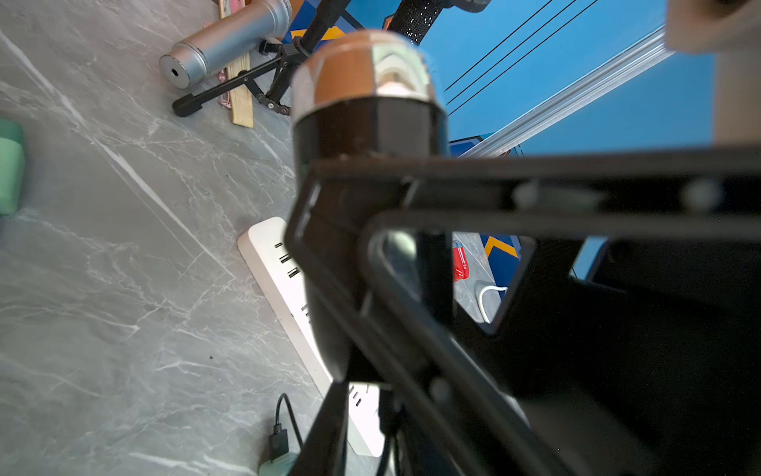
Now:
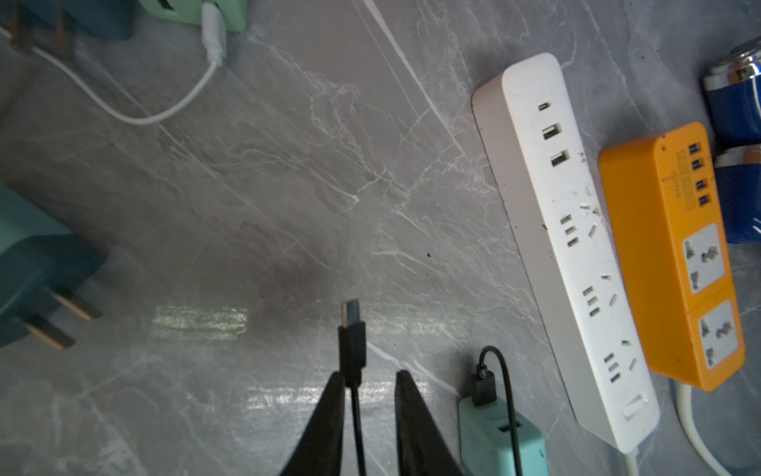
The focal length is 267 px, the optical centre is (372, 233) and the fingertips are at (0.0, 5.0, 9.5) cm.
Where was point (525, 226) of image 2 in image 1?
[285, 318]
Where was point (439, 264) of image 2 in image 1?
[222, 363]
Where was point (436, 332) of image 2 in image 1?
[223, 421]
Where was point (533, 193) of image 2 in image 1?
[281, 296]
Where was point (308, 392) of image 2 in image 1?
out of view
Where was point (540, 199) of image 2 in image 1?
[285, 299]
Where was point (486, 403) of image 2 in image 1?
[280, 456]
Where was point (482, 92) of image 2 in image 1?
[241, 238]
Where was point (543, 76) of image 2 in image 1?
[275, 229]
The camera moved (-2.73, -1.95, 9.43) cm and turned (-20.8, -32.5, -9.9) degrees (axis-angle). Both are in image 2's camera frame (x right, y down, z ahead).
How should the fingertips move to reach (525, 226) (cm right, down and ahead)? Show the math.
Same point in image 1: (285, 318)
Lens distortion: small
With the camera's turn undone = (285, 318) rotated by (20.8, 32.5, 9.9) degrees = (438, 213)
Parallax in x = 438 − 525 = -87 px
Pixels from centre = 438 − 372 = 66 px
Depth = (focal length × move right − pixels from centre × move ahead) / parallax = (267 × (-2.73) − 66 × 9.43) / (-87) = (-728.91 − 622.38) / (-87) = -1351.29 / (-87) = 15.5 cm
Right of the camera = (x − centre x) × depth / focal length = (525 − 372) × 15.5 / 267 = 8.9 cm
Down from the camera = (y − centre y) × depth / focal length = (226 − 233) × 15.5 / 267 = -0.4 cm
Offset = (right, down, depth) − fingertips = (8.9, -0.4, 15.5) − (0.0, 5.0, 9.5) = (8.9, -5.4, 6.0) cm
Would closing now pinch that exact spot? no
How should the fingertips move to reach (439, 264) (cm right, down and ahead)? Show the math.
Same point in image 1: (222, 363)
Lens distortion: small
With the camera's turn undone = (222, 363) rotated by (20.8, 32.5, 9.9) degrees = (384, 237)
Parallax in x = 384 − 439 = -55 px
Pixels from centre = 384 − 372 = 12 px
Depth = (focal length × move right − pixels from centre × move ahead) / parallax = (267 × (-2.73) − 12 × 9.43) / (-55) = (-728.91 − 113.16) / (-55) = -842.07 / (-55) = 15.3 cm
Right of the camera = (x − centre x) × depth / focal length = (439 − 372) × 15.3 / 267 = 3.8 cm
Down from the camera = (y − centre y) × depth / focal length = (264 − 233) × 15.3 / 267 = 1.8 cm
Offset = (right, down, depth) − fingertips = (3.8, 1.8, 15.3) − (0.0, 5.0, 9.5) = (3.8, -3.2, 5.8) cm
Would closing now pinch that exact spot? no
